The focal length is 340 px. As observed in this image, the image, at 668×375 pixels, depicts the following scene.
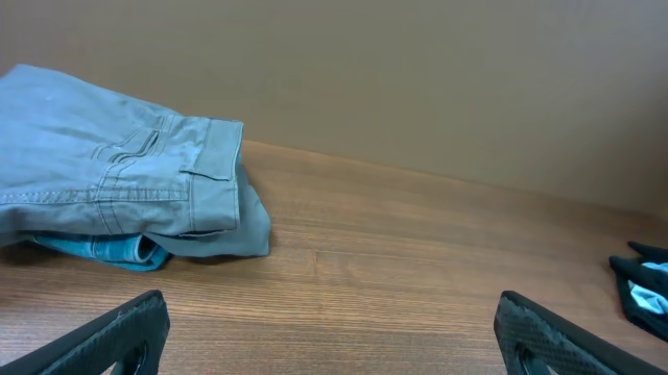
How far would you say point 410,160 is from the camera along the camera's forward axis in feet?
2.204

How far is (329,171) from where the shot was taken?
1.896 feet

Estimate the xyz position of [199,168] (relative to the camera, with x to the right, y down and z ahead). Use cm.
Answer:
(-12.8, -1.9, 31.9)

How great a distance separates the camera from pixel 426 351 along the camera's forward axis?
0.310m

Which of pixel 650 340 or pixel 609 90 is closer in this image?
pixel 650 340

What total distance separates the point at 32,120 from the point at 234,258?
0.225 metres

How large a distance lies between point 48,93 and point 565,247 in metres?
0.757

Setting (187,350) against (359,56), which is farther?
(359,56)

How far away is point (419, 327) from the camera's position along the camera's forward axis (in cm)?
33.2

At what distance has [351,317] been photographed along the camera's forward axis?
321 millimetres

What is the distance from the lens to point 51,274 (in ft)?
0.906

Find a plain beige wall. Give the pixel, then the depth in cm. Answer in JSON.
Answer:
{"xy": [418, 73], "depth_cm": 58.0}

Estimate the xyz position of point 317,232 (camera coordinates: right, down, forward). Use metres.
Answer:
(-0.022, 0.056, 0.423)

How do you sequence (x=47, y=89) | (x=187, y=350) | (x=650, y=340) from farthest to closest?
(x=650, y=340) → (x=47, y=89) → (x=187, y=350)

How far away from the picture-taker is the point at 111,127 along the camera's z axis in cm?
36.9

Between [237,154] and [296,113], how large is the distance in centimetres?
23.6

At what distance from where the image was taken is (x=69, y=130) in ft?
1.048

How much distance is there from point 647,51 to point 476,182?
37.1cm
